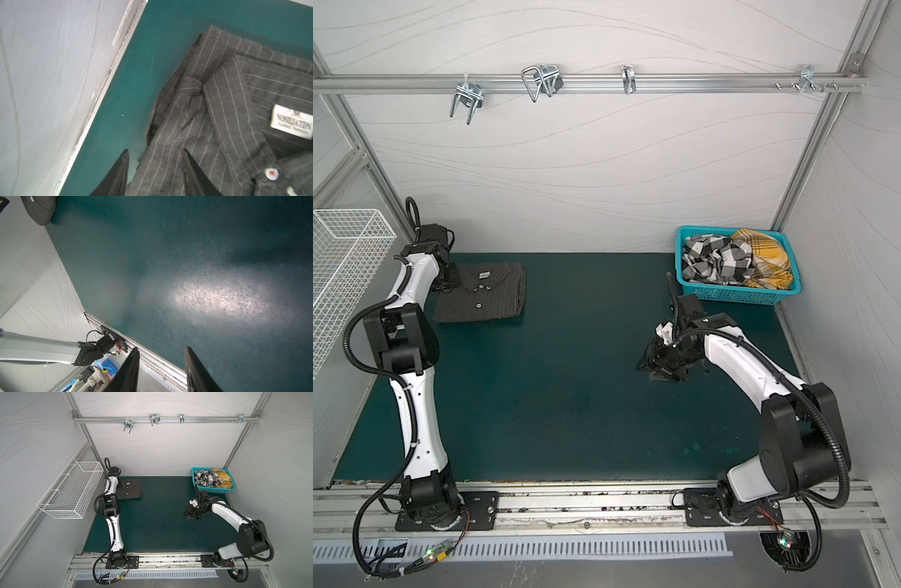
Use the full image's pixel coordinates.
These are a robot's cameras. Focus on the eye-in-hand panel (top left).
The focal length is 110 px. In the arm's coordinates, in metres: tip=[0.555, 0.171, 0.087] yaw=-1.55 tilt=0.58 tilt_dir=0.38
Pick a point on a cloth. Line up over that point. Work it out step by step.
Cloth: at (220, 119)
Where the gripper would land: (165, 136)
Gap right in the picture ≈ 0.071 m
Gap up in the picture ≈ 0.028 m
Picture right, in the arm's axes = (cos(yaw), sin(yaw)) = (cos(-1.55), sin(-1.55)) = (0.021, -1.000)
Picture up, in the arm's axes = (-sin(yaw), cos(yaw)) = (1.000, 0.021)
Move = gap right × picture right + gap up × picture up = 0.071 × (0.021, -1.000) + 0.028 × (1.000, 0.021) = (0.029, -0.070) m
Goal = tip + move = (0.555, 0.171) + (0.029, -0.070) = (0.584, 0.101) m
Distance to move = √(0.029² + (-0.070)²) = 0.076 m
Lined up already (within 0.02 m)? 0.076 ≥ 0.02, so no
